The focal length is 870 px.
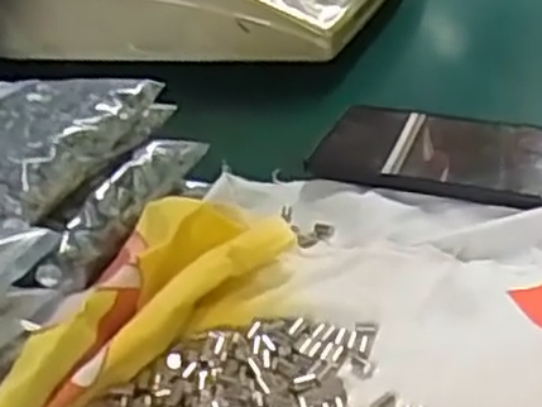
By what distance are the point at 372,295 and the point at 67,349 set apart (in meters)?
0.143

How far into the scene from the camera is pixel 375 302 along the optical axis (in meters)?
0.442

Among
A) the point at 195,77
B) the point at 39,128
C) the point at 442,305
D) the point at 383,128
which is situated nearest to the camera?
the point at 442,305

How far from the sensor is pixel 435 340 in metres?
0.413

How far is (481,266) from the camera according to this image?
0.447 meters

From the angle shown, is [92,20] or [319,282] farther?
[92,20]

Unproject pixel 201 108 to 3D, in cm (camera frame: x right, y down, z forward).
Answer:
(-5.4, -7.8, 73.2)

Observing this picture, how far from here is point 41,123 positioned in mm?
484

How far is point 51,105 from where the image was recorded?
0.496m

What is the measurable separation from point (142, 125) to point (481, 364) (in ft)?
0.803

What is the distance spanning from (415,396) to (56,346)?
157mm

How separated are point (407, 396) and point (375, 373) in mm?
24

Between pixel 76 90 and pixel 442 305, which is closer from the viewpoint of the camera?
pixel 442 305

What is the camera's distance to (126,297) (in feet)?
1.436

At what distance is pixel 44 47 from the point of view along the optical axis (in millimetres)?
780

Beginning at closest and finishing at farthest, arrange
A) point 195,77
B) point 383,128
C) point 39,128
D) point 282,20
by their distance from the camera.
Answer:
point 39,128 < point 383,128 < point 282,20 < point 195,77

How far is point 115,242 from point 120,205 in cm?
2.2

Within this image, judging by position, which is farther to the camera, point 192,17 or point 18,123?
point 192,17

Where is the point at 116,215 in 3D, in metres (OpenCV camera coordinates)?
(-0.079, 0.006, 0.485)

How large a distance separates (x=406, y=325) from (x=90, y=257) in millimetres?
163

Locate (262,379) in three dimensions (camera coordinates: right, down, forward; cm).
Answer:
(-0.3, 8.0, 41.2)

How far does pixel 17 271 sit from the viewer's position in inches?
15.43

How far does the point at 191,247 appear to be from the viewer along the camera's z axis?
477 millimetres
